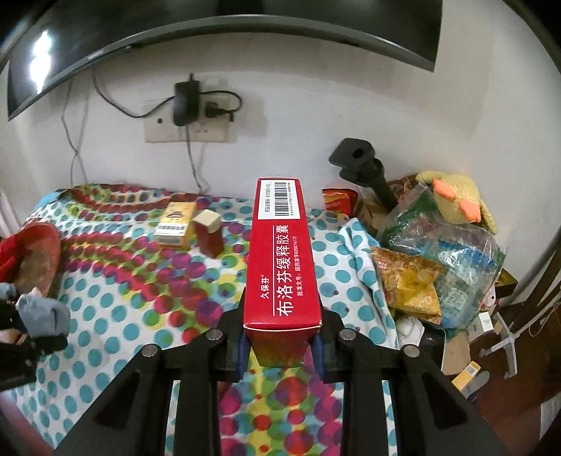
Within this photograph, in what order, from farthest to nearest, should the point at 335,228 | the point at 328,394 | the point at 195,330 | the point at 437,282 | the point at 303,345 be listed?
the point at 335,228, the point at 437,282, the point at 195,330, the point at 328,394, the point at 303,345

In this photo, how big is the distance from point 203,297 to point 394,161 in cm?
39.5

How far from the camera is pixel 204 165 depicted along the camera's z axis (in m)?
0.383

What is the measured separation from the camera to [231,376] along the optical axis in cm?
6.2

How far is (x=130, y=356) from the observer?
0.169 metres

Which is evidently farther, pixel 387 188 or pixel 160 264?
pixel 387 188

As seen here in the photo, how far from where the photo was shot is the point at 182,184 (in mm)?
408

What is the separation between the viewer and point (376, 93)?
283 millimetres

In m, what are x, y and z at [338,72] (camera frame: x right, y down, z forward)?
(0.092, -0.246, 0.269)

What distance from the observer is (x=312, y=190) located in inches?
16.15

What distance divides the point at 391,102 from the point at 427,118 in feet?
0.263

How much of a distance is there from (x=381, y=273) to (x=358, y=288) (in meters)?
0.039

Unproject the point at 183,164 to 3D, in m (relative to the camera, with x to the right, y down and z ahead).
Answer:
(-0.189, -0.125, 0.380)

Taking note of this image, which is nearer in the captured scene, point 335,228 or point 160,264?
point 160,264

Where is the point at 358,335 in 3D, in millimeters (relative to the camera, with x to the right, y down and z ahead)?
(31, 42, 75)

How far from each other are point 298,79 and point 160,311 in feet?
1.257

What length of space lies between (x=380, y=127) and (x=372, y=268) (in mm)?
240

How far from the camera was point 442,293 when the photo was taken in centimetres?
26.5

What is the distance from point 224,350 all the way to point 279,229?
0.209 ft

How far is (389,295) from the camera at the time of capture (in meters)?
0.260

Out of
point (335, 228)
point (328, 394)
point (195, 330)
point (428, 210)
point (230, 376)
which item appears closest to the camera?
point (230, 376)

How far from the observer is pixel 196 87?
266 mm

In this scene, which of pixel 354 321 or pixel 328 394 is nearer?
pixel 328 394
